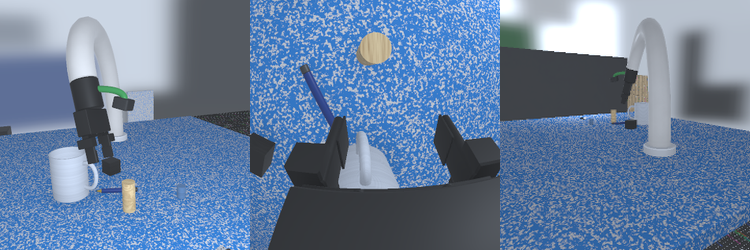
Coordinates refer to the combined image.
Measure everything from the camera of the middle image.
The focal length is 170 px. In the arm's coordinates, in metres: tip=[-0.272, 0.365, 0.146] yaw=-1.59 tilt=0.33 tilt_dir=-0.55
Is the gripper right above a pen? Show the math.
Pen: at (317, 94)
Going straight down, the gripper lands at: (371, 101)
Offset right in the image ≈ -0.064 m
Offset up in the image ≈ 0.014 m
Image right, in the arm's axes = (cos(yaw), sin(yaw)) = (cos(-1.59), sin(-1.59)) = (-0.019, -1.000)
Image up, in the arm's axes = (-sin(yaw), cos(yaw)) = (1.000, -0.019)
Move = offset right · image right + offset up · image up = -0.064 · (-0.019, -1.000) + 0.014 · (1.000, -0.019) = (0.015, 0.064) m
New position = tip + move = (-0.272, 0.365) + (0.015, 0.064) = (-0.257, 0.429) m
Length of the move = √(0.015² + 0.064²) = 0.066 m
Lined up (within 0.02 m)? 0.066 ≥ 0.02, so no
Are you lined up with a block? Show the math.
Block: at (255, 154)
Going straight down, the gripper lands at: (371, 101)
Offset right in the image ≈ -0.149 m
Offset up in the image ≈ -0.052 m
Image right, in the arm's axes = (cos(yaw), sin(yaw)) = (cos(-1.59), sin(-1.59)) = (-0.019, -1.000)
Image up, in the arm's axes = (-sin(yaw), cos(yaw)) = (1.000, -0.019)
Move = offset right · image right + offset up · image up = -0.149 · (-0.019, -1.000) + (-0.052) · (1.000, -0.019) = (-0.049, 0.150) m
New position = tip + move = (-0.272, 0.365) + (-0.049, 0.150) = (-0.321, 0.515) m
Length of the move = √((-0.049)² + 0.150²) = 0.158 m
Lined up (within 0.02 m)? 0.158 ≥ 0.02, so no
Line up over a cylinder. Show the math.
Cylinder: at (374, 49)
Going straight down, the gripper lands at: (371, 101)
Offset right in the image ≈ -0.004 m
Offset up in the image ≈ 0.058 m
Image right, in the arm's axes = (cos(yaw), sin(yaw)) = (cos(-1.59), sin(-1.59)) = (-0.019, -1.000)
Image up, in the arm's axes = (-sin(yaw), cos(yaw)) = (1.000, -0.019)
Move = offset right · image right + offset up · image up = -0.004 · (-0.019, -1.000) + 0.058 · (1.000, -0.019) = (0.058, 0.003) m
New position = tip + move = (-0.272, 0.365) + (0.058, 0.003) = (-0.214, 0.368) m
Length of the move = √(0.058² + 0.003²) = 0.058 m
Lined up before moving (within 0.02 m)? 0.058 ≥ 0.02, so no
